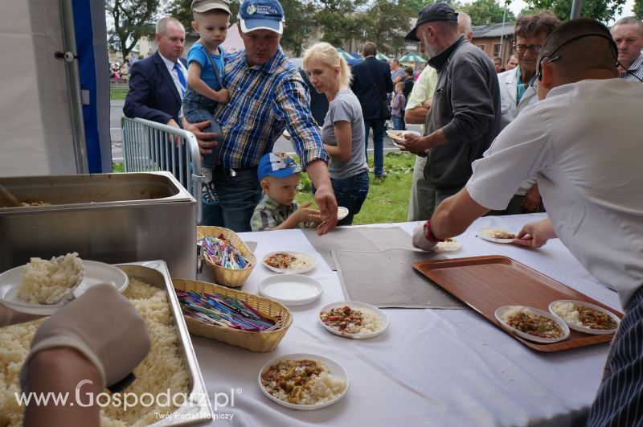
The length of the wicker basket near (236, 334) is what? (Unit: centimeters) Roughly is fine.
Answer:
Roughly 27 centimeters.
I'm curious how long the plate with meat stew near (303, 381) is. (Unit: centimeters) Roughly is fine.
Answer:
Roughly 19 centimeters.
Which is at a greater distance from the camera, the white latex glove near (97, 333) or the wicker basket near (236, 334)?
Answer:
The wicker basket.
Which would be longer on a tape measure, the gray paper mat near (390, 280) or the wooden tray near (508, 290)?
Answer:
The wooden tray.
